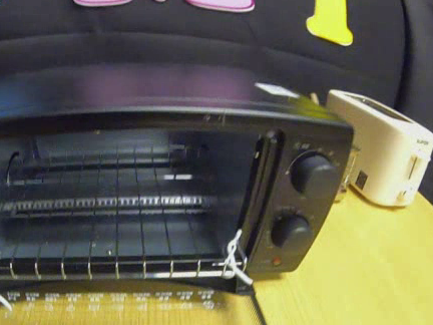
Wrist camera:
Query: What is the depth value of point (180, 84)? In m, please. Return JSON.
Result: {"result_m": 0.288}
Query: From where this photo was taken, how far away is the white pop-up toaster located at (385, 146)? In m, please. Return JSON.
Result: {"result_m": 0.502}
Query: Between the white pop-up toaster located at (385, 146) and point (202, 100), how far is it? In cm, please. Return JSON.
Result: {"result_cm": 39.2}
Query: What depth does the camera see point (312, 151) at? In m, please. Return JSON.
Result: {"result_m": 0.255}
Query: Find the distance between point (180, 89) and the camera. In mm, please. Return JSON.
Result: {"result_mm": 271}
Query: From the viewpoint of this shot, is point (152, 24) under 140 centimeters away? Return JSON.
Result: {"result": true}
